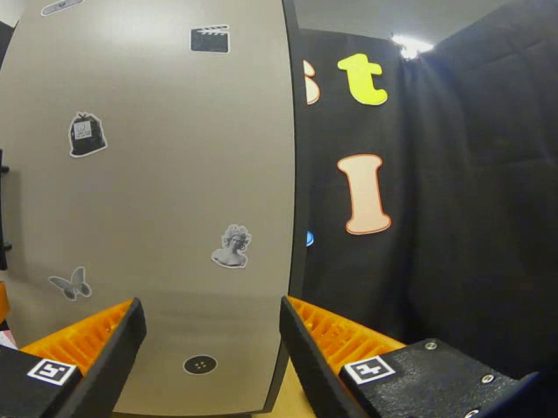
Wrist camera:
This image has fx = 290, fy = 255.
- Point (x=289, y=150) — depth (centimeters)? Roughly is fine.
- Maybe 29 cm.
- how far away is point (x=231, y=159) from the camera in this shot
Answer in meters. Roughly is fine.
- Close to 0.26 m.
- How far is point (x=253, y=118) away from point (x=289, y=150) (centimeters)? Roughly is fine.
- roughly 5 cm
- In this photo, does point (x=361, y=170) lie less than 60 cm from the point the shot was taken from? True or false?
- false
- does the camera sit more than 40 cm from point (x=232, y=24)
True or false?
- false
